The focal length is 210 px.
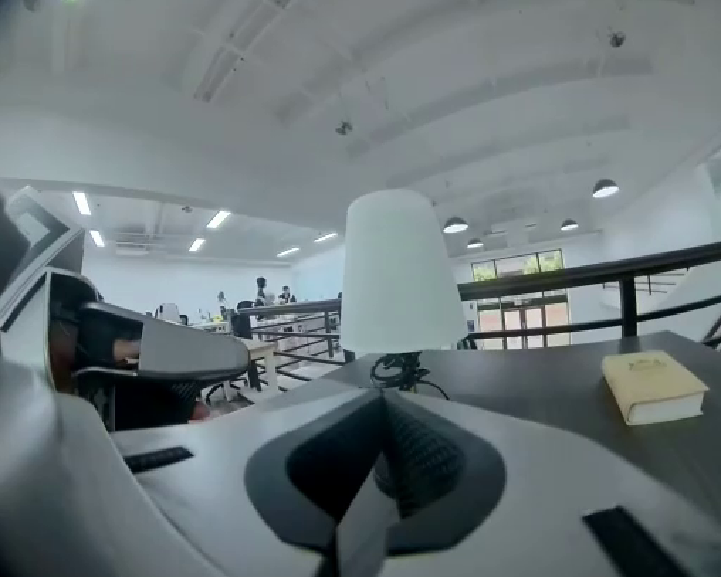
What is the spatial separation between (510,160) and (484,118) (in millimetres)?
1419

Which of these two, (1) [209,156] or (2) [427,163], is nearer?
(1) [209,156]

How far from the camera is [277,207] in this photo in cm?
279.7

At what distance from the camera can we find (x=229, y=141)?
6.922ft

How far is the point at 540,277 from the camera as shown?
668mm

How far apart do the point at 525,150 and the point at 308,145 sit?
13.790 ft

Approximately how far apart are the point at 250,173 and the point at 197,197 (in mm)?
774

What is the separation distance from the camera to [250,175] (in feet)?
7.896

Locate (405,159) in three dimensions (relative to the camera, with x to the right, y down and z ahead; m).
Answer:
(0.850, -2.575, 3.779)

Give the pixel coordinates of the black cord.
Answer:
[398,376]

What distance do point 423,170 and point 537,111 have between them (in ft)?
8.229

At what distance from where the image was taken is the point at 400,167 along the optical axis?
4047 mm

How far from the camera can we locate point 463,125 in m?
2.823

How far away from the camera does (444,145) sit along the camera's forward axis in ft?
10.936

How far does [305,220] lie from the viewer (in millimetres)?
3220

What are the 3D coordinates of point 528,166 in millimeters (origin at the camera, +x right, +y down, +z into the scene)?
(3688, -2723, 3490)

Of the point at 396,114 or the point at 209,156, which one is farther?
the point at 396,114
